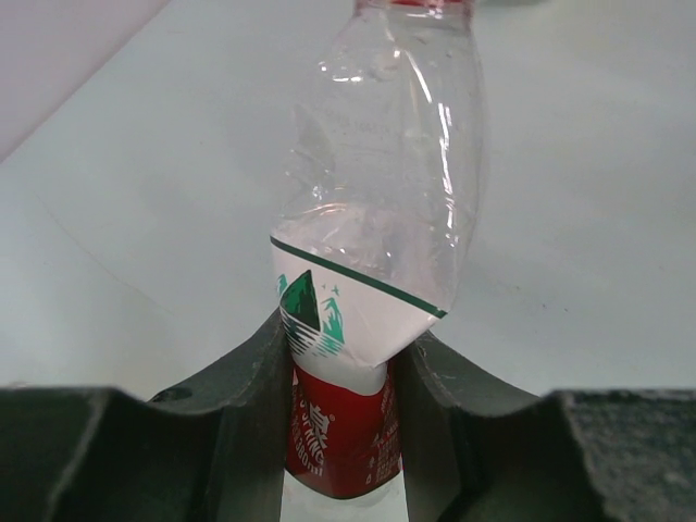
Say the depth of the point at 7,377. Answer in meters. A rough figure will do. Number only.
0.38
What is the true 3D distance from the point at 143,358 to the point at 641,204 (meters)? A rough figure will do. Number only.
0.40
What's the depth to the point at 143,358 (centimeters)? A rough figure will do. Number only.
35
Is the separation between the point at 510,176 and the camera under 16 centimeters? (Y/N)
N
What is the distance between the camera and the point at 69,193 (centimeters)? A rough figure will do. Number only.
46
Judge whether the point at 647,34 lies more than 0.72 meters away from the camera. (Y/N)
N
